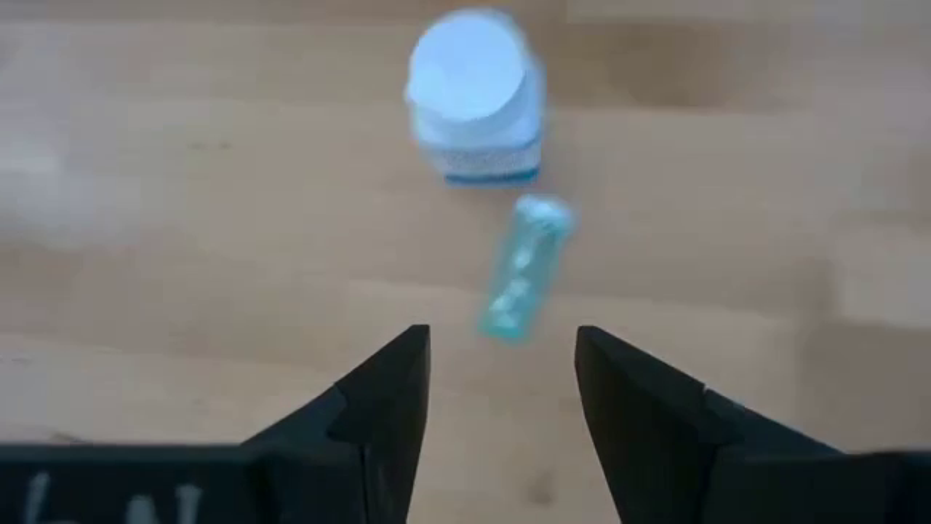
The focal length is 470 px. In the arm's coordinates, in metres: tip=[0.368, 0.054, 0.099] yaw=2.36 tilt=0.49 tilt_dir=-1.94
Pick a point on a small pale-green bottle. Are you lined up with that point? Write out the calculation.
Small pale-green bottle: pixel (520, 272)
Where the gripper would land: (536, 317)
Error right in the image ≈ -0.008 m
Error up in the image ≈ 0.021 m
Image right, in the arm's axes = (cos(yaw), sin(yaw)) = (cos(2.36), sin(2.36)) = (-0.710, 0.704)
Image up, in the arm's axes = (-sin(yaw), cos(yaw)) = (-0.704, -0.710)
Move = error right · image right + error up · image up = -0.008 · (-0.710, 0.704) + 0.021 · (-0.704, -0.710) = (-0.009, -0.021) m
Goal = tip + move = (0.368, 0.054) + (-0.009, -0.021) = (0.359, 0.033) m
Distance to move = √((-0.009)² + (-0.021)²) = 0.023 m
Lined up (within 0.02 m)? 0.023 ≥ 0.02, so no
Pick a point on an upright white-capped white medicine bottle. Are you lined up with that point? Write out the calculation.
Upright white-capped white medicine bottle: pixel (476, 99)
Where the gripper would land: (536, 317)
Error right in the image ≈ -0.013 m
Error up in the image ≈ 0.070 m
Image right, in the arm's axes = (cos(yaw), sin(yaw)) = (cos(2.36), sin(2.36)) = (-0.710, 0.704)
Image up, in the arm's axes = (-sin(yaw), cos(yaw)) = (-0.704, -0.710)
Move = error right · image right + error up · image up = -0.013 · (-0.710, 0.704) + 0.070 · (-0.704, -0.710) = (-0.040, -0.059) m
Goal = tip + move = (0.368, 0.054) + (-0.040, -0.059) = (0.328, -0.005) m
Distance to move = √((-0.040)² + (-0.059)²) = 0.071 m
Lined up (within 0.02 m)? 0.071 ≥ 0.02, so no
